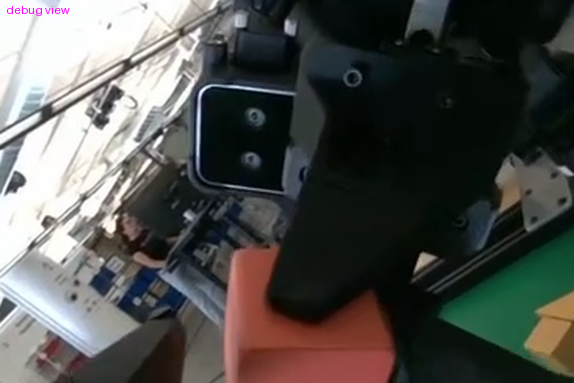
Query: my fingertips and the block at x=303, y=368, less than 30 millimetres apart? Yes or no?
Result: Yes
